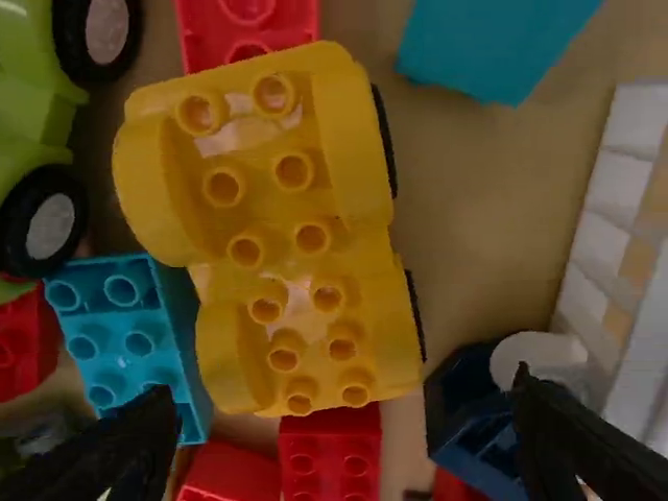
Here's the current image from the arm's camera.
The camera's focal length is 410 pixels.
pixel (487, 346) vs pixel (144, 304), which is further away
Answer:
Pixel (487, 346) lies farther out.
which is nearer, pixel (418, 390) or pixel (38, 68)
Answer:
Pixel (38, 68) is closest.
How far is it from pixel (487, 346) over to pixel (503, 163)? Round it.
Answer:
approx 2 inches
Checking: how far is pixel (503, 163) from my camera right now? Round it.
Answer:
Maybe 5 inches.
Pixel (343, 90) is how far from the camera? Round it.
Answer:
3 inches, roughly.
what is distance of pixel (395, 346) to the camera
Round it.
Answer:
About 4 inches.
